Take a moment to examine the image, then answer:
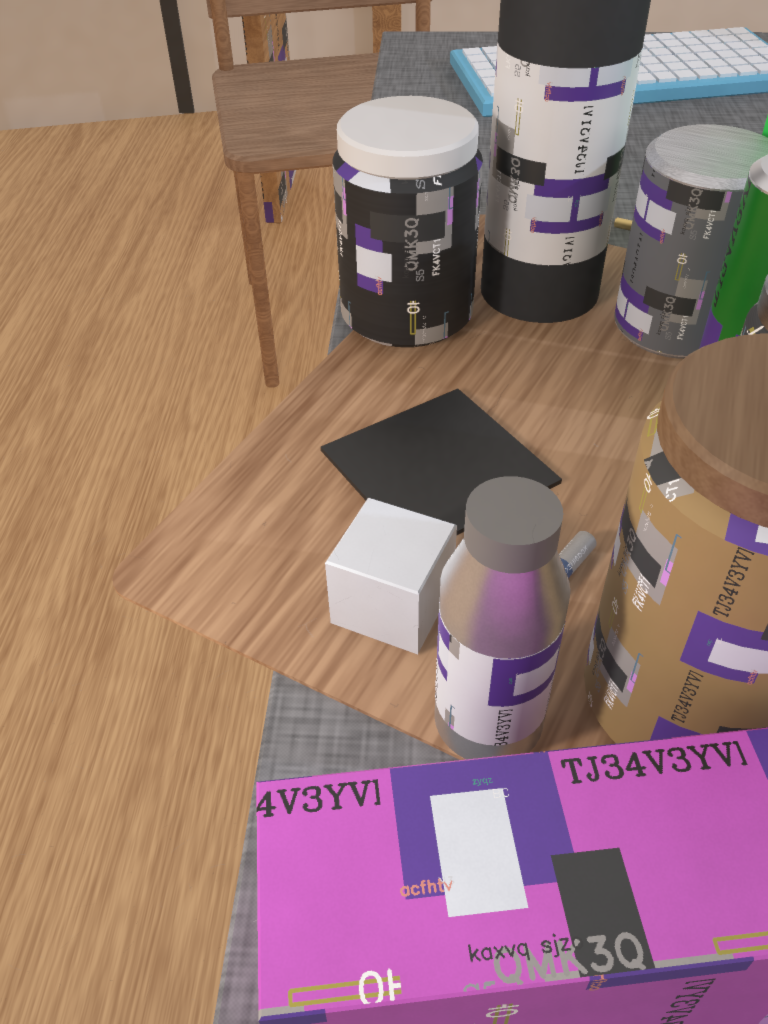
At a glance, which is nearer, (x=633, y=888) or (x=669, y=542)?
(x=633, y=888)

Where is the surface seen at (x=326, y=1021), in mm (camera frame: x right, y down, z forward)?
(-15, 132, 233)

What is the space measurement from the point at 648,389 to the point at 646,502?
0.830 feet

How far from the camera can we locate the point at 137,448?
164.4 centimetres

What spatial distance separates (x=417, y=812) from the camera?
0.866 ft

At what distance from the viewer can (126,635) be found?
1.348 meters

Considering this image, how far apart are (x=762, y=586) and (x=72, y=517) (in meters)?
1.416

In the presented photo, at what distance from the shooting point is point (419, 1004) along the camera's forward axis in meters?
0.231

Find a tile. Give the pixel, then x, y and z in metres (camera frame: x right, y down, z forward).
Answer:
(434,457), at (0.026, -0.028, 0.469)

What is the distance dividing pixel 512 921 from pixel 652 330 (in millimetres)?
372

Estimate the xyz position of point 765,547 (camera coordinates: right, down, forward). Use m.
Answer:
(0.105, 0.010, 0.249)

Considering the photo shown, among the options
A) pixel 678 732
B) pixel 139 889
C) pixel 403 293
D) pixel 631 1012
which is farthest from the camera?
pixel 139 889

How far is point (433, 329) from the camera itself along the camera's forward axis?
530 millimetres

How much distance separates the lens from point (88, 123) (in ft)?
8.759

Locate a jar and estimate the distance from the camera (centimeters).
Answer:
[407, 218], 47.7 centimeters

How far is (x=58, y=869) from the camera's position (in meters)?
1.101

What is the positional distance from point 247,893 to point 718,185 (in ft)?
1.288

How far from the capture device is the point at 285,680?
1.248 feet

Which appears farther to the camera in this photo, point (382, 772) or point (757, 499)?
point (382, 772)
